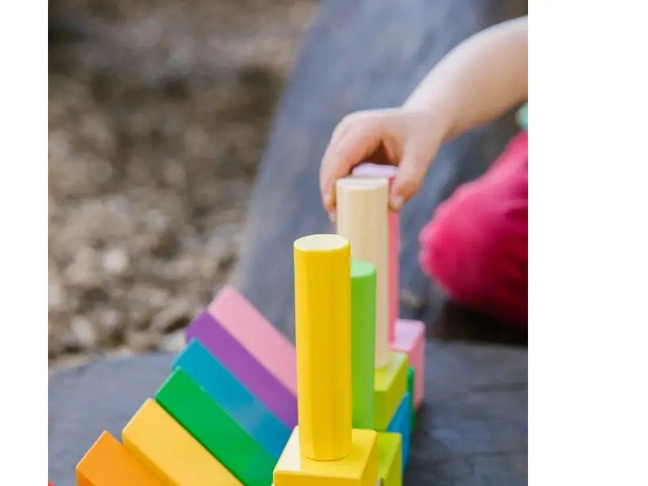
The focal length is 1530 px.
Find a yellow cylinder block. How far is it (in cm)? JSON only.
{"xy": [323, 345], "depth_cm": 76.3}
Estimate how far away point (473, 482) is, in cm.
93.3
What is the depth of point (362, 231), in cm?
88.9
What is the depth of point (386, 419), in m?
0.889
